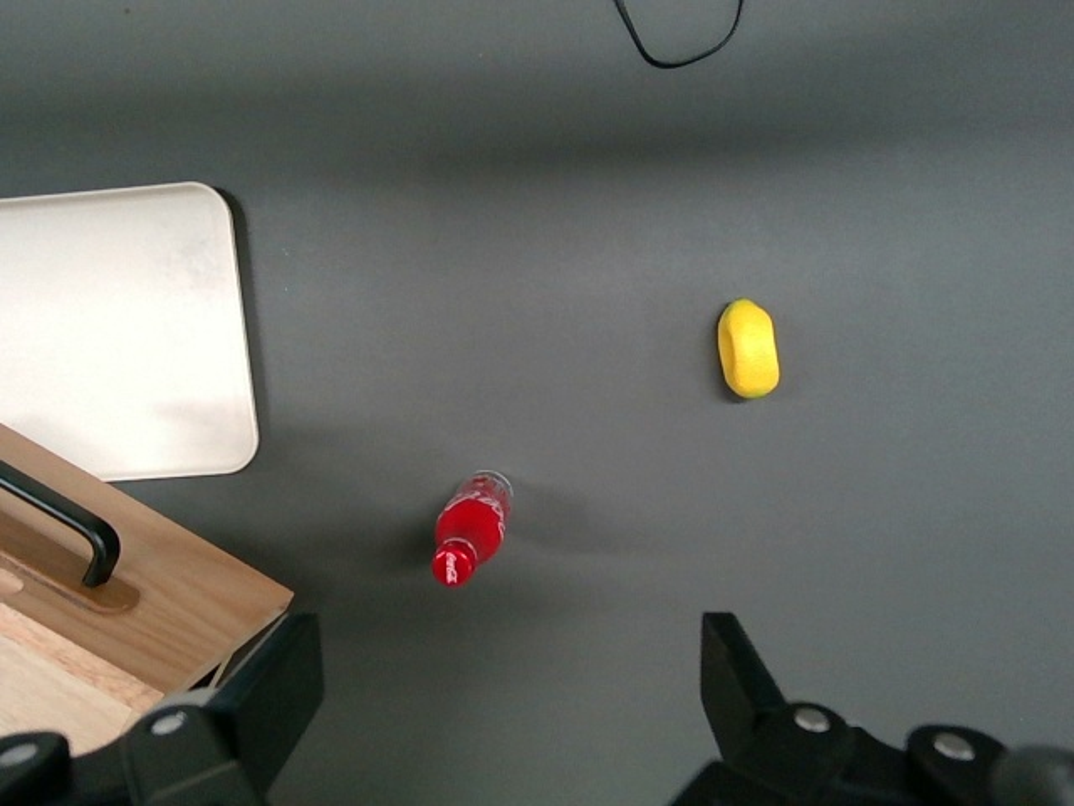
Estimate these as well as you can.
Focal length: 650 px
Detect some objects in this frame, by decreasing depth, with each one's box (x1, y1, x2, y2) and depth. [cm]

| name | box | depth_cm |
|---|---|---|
| white tray | [0, 183, 258, 480] | 61.0 |
| red bottle | [431, 472, 512, 586] | 46.9 |
| wooden box | [0, 425, 292, 754] | 31.4 |

